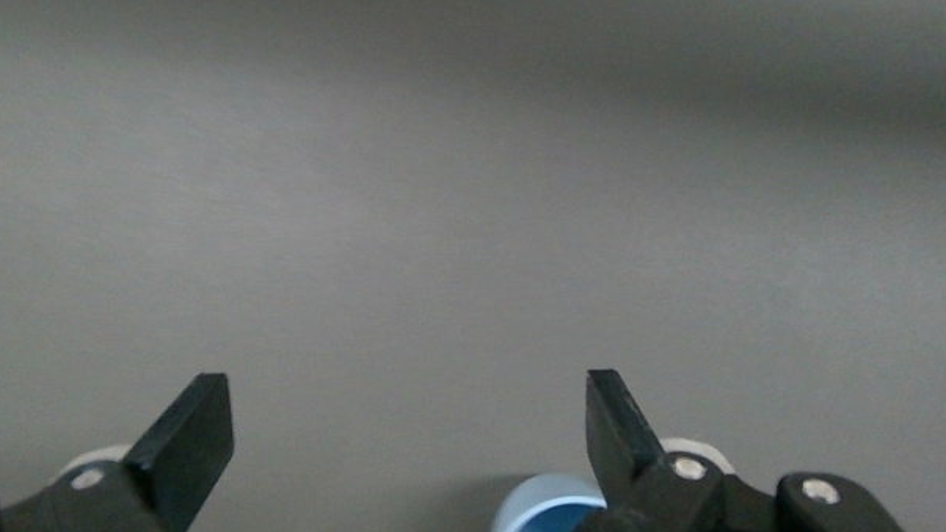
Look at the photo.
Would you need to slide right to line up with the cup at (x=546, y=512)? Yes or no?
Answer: Yes
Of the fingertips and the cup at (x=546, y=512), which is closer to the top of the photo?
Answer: The fingertips
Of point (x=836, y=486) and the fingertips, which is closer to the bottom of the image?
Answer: Point (x=836, y=486)
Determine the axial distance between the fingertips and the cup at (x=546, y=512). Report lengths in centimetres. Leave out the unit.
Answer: 13.0
